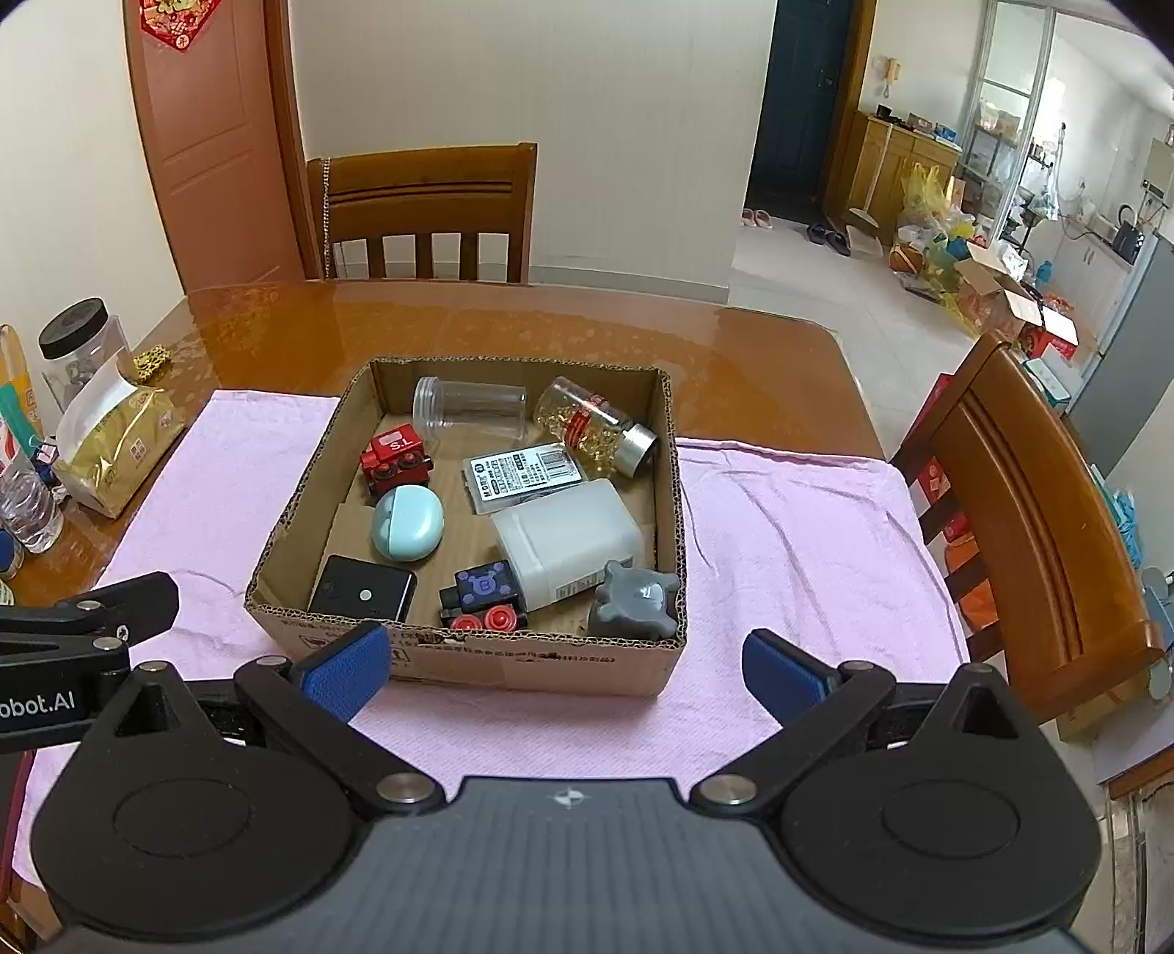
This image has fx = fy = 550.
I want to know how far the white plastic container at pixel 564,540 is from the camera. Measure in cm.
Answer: 33.0 cm
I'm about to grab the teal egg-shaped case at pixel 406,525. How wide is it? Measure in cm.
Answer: 5.2 cm
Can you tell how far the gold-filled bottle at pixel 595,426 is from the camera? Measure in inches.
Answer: 15.7 in
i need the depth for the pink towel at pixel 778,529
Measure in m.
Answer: 0.410 m
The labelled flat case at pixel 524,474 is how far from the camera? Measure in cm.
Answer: 40.7 cm
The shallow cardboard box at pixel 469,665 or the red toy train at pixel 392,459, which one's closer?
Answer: the shallow cardboard box
